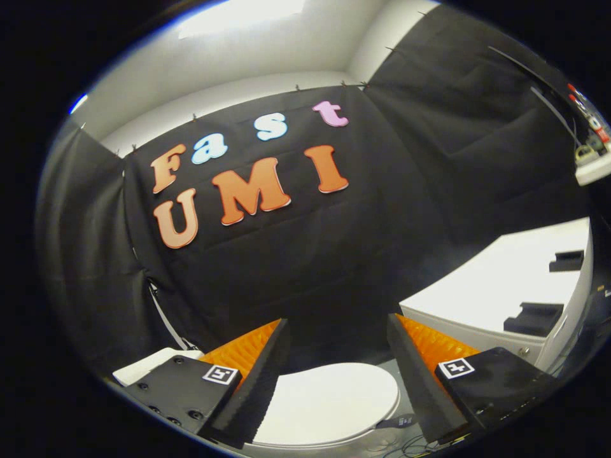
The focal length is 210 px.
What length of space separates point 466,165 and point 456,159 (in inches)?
2.66

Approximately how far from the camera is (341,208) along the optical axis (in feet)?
3.374

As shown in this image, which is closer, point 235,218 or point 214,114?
point 235,218

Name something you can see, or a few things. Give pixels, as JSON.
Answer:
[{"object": "small shelf", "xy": [598, 166]}, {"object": "dark strap", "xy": [398, 421]}, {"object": "toilet lid", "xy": [324, 404]}]

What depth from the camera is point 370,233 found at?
1012 millimetres

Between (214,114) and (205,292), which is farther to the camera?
(214,114)

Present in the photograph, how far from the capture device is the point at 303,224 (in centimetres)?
101.2

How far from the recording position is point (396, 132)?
109.8 centimetres

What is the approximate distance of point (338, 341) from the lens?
94.5 centimetres

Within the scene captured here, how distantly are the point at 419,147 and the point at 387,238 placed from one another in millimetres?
657

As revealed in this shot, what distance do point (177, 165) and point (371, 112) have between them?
4.256ft

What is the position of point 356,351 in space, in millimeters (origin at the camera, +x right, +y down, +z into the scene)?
(253, 776, 939)

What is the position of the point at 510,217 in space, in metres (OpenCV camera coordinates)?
(0.983, -0.081, 0.643)

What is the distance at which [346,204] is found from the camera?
3.386ft

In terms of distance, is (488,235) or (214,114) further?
(214,114)

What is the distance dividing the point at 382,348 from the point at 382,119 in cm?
161.7

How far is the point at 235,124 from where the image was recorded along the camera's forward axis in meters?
1.127

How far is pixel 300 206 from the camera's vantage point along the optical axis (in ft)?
3.368
